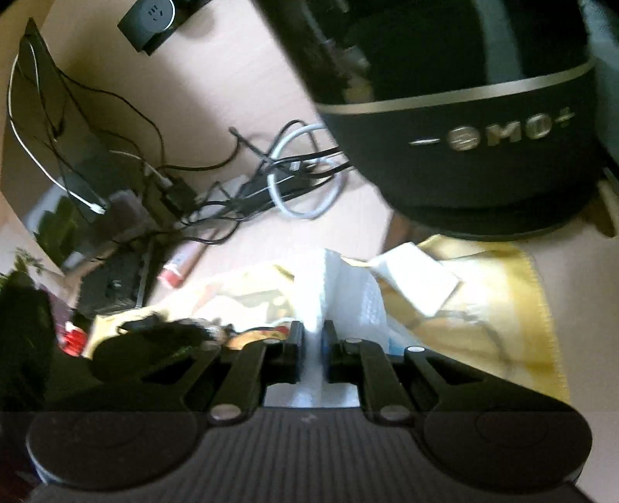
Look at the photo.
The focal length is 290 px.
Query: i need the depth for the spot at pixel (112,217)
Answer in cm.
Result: 37.8
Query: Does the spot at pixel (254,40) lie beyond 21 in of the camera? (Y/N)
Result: N
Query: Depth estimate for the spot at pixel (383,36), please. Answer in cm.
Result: 9.2
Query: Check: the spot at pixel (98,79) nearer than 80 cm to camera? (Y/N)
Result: Y
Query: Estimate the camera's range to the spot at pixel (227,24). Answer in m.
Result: 0.263
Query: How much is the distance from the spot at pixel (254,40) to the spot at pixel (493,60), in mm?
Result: 321
